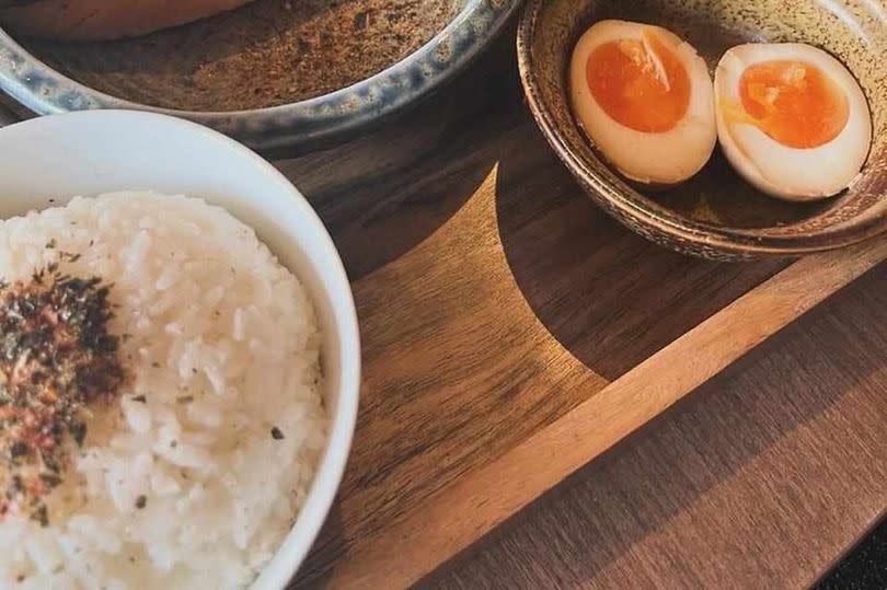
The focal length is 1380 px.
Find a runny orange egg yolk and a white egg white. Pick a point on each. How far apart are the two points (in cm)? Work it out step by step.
Runny orange egg yolk: at (793, 103), depth ≈ 40.7 cm
White egg white: at (642, 145), depth ≈ 39.4 cm
Offset across the image ≈ 4.9 cm
Depth offset = 40.7 - 39.4 = 1.3 cm
Total distance = √(offset across the image² + depth offset²) = √(4.9² + 1.3²) = 5.1 cm
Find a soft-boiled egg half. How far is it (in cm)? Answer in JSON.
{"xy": [644, 100], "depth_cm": 40.1}
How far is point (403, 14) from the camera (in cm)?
42.6
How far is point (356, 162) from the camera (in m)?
0.40
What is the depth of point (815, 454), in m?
0.38
